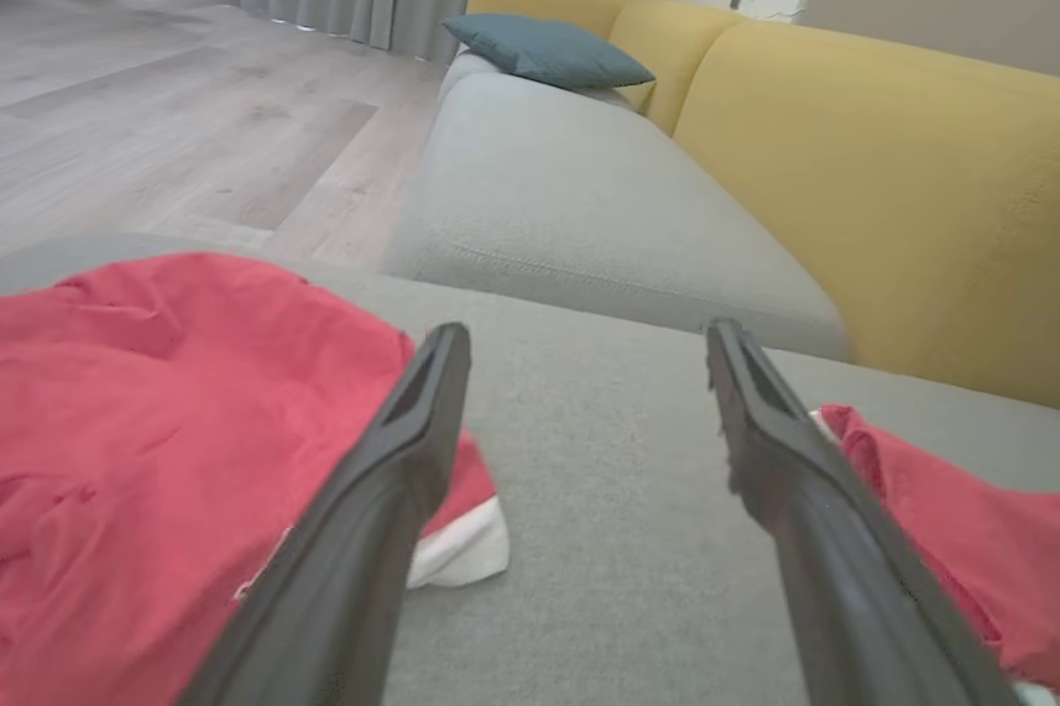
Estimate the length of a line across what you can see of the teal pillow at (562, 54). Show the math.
Physical size ≈ 64.2 cm
Edges: (444, 25), (654, 77)
Apparent size = √((654 − 444)² + (77 − 25)²) = 216 px
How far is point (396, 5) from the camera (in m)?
3.393
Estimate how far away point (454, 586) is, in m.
0.231
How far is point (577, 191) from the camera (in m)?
0.778
